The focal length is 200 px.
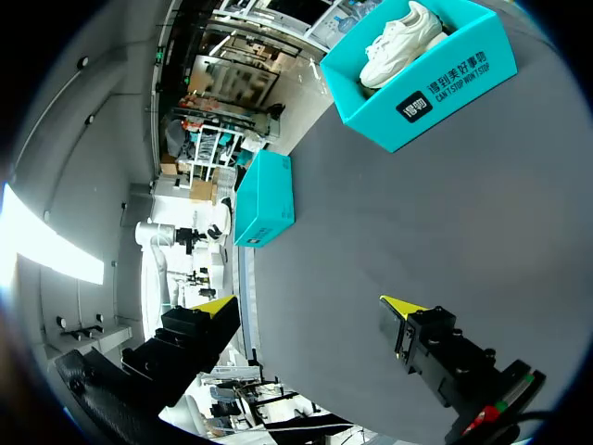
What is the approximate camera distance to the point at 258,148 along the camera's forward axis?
3402 millimetres

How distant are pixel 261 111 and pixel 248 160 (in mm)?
1060

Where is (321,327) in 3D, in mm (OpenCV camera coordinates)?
(33, 281, 501)

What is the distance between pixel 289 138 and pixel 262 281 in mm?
2480

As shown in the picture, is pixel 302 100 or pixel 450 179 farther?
pixel 302 100

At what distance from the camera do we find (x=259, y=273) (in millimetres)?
951

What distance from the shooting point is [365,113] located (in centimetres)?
26.5

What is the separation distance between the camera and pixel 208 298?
3.693m

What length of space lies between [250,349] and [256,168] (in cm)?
123.4

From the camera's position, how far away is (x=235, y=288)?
1427 mm

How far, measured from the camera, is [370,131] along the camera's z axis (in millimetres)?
304

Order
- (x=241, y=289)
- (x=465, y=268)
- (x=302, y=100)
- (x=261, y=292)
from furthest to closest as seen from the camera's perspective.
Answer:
(x=302, y=100), (x=241, y=289), (x=261, y=292), (x=465, y=268)

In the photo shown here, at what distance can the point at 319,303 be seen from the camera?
0.522 meters

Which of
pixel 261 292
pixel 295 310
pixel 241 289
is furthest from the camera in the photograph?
pixel 241 289

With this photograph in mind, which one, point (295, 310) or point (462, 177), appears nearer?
point (462, 177)

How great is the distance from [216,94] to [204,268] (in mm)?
4517

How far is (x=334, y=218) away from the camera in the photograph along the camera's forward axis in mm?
505

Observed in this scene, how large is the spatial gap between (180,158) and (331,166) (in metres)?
3.978

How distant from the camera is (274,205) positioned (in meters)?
0.661

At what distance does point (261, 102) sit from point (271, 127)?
233.3 centimetres

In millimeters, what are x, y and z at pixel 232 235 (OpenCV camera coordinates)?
(-717, 70, 1710)

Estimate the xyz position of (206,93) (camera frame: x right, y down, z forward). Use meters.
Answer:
(-2.779, -3.640, 3.760)
